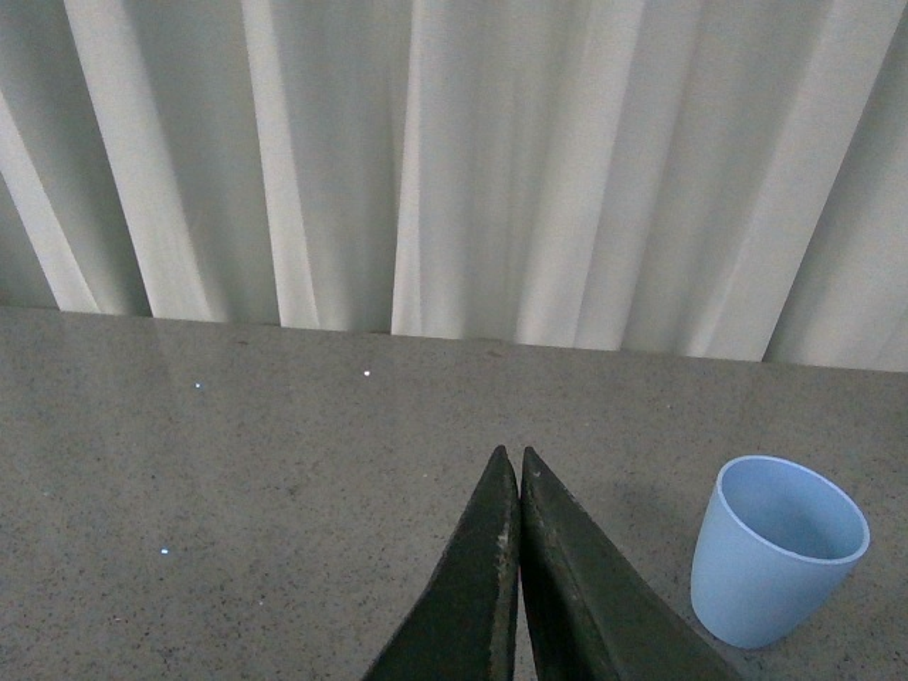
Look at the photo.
At full length, the blue cup at x=773, y=517 measures close to 11.8 centimetres.
The depth of the blue cup at x=773, y=517 is 35.1 centimetres.
